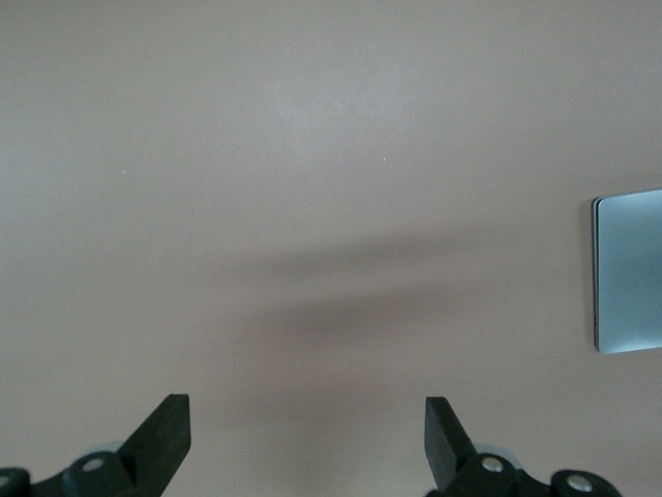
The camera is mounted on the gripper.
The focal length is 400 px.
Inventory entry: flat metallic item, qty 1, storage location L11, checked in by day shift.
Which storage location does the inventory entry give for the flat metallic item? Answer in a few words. Location L11
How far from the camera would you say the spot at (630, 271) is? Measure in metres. The camera is 0.509 m from the spot at (630, 271).
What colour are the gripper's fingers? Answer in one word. Black
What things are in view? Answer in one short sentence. There are two black gripper fingers and a flat, shiny blue-grey object with rounded corners on a plain greyish surface.
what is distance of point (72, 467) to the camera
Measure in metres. The camera is 0.104 m from point (72, 467).
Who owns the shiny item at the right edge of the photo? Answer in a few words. Can't tell from the photo
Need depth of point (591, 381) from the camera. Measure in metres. Maybe 0.546 m.
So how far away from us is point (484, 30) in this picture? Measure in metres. That's 0.460 m.
